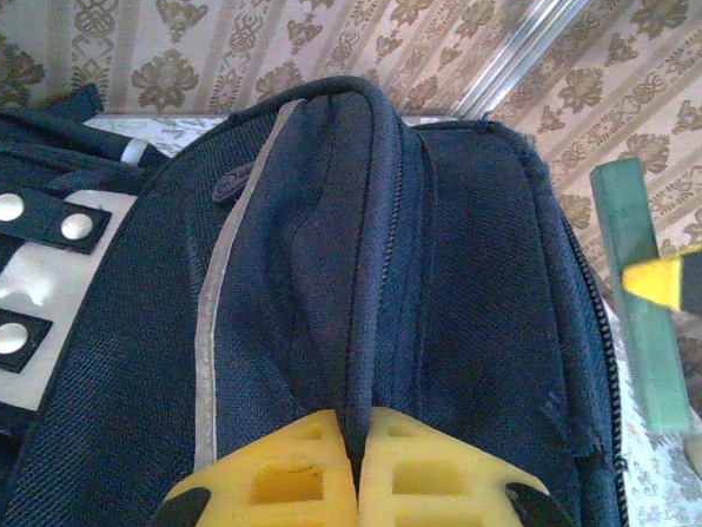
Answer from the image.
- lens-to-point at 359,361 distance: 7.8 cm
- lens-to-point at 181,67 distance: 45.7 cm
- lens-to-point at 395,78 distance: 67.0 cm
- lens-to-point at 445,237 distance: 12.3 cm
